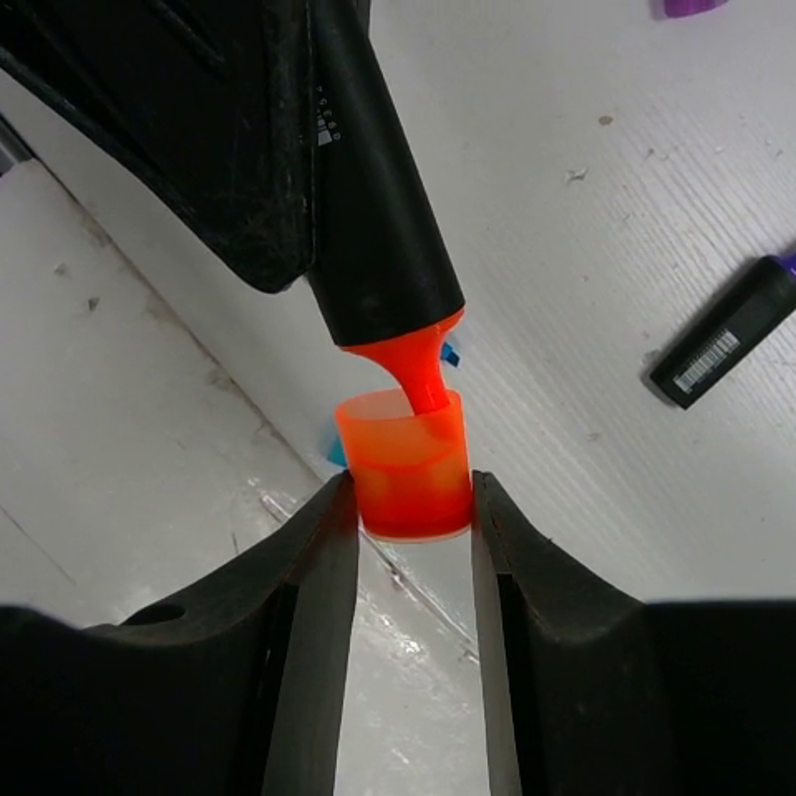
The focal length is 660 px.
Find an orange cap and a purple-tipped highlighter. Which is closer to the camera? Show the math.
Orange cap: at (408, 460), depth ≈ 13.4 cm
Purple-tipped highlighter: at (770, 291), depth ≈ 28.5 cm
Comparison: 13.4 < 28.5
Closer: orange cap
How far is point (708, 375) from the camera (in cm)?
29.4
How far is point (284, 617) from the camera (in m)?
0.075
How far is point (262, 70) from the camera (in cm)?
9.6
